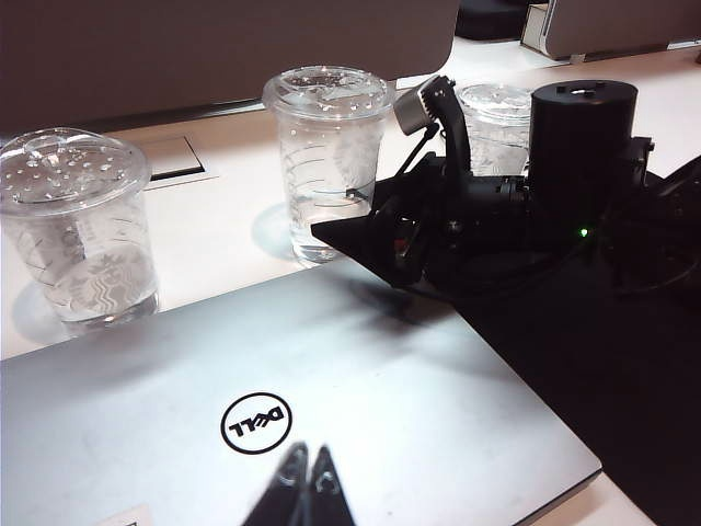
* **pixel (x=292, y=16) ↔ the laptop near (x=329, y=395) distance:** 496 mm
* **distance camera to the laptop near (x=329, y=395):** 305 mm
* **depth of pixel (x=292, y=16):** 613 mm
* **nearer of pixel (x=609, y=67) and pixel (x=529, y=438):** pixel (x=529, y=438)
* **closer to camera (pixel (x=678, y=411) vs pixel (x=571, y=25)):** pixel (x=678, y=411)
